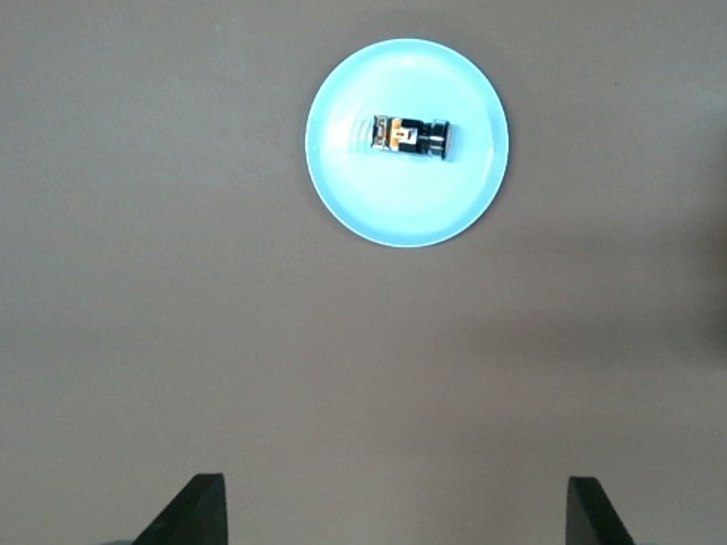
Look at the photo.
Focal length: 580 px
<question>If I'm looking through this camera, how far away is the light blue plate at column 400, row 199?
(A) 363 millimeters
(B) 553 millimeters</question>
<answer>B</answer>
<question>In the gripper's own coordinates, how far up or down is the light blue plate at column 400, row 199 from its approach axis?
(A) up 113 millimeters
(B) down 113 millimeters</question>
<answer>A</answer>
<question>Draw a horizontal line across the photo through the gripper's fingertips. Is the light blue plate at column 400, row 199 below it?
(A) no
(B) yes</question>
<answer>A</answer>
